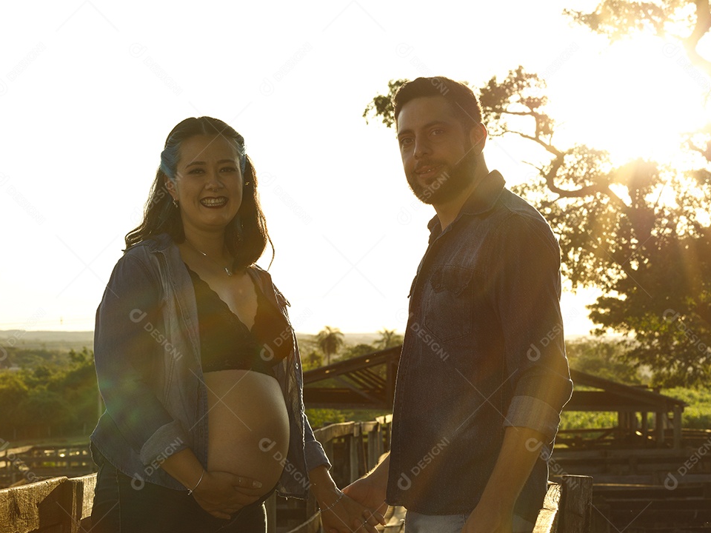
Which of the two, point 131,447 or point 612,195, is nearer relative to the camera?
point 131,447

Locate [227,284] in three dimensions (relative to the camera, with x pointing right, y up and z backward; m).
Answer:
(-0.50, -0.07, -3.28)

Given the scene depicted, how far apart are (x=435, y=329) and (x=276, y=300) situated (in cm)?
102

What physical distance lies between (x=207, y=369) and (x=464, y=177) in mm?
1125

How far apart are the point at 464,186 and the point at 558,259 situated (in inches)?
18.7

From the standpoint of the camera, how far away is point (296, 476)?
3.40m

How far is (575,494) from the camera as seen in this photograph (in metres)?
4.67

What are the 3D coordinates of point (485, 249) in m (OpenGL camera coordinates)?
(0.41, 0.05, -2.60)

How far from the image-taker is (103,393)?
107 inches

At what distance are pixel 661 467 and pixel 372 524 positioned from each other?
21068 millimetres

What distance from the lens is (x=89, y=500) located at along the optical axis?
345cm

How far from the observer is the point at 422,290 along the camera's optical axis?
2.82 meters

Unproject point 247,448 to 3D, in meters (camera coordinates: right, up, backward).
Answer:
(-0.39, -0.66, -2.99)

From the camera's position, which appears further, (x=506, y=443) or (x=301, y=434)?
(x=301, y=434)

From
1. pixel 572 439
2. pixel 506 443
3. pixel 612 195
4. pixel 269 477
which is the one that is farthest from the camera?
pixel 572 439

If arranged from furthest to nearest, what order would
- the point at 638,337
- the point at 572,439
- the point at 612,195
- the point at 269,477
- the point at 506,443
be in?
the point at 638,337
the point at 572,439
the point at 612,195
the point at 269,477
the point at 506,443

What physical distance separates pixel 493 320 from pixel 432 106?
0.78 meters

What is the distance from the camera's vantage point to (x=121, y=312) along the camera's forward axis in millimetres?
2756

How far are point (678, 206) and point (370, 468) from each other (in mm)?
10357

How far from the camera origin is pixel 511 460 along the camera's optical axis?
2.33 m

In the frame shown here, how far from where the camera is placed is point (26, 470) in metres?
22.1

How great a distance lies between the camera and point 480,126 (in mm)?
2909

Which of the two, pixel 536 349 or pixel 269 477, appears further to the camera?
pixel 269 477
